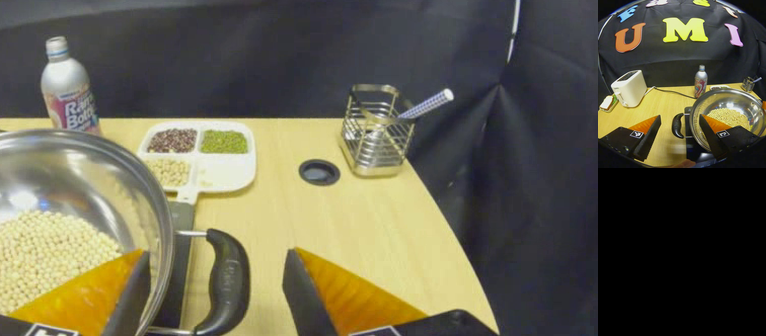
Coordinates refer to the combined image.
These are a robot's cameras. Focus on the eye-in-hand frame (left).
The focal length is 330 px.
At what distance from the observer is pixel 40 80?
50.0cm

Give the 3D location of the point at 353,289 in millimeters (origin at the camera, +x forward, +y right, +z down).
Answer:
(117, 24, 53)

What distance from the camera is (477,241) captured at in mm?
781

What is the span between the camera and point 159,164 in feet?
1.29

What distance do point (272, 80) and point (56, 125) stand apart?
16.39 inches

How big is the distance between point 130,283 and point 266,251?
0.701 feet

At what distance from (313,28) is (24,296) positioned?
2.056ft

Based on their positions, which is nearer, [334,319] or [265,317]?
[334,319]

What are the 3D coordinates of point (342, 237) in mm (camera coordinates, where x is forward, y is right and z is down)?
(343, 49, 84)

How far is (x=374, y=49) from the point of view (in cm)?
60.9

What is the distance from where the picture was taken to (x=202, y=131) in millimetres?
471

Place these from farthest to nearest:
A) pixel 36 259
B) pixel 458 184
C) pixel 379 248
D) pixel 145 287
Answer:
pixel 458 184
pixel 379 248
pixel 36 259
pixel 145 287

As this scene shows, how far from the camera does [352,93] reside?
42.8 cm

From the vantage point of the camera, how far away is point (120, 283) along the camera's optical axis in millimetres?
105

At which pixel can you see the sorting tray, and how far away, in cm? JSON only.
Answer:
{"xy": [203, 159], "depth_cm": 41.3}

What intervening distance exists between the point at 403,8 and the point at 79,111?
612 millimetres

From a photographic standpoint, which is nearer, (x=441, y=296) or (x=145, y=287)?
(x=145, y=287)

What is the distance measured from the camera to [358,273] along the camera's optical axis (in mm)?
308
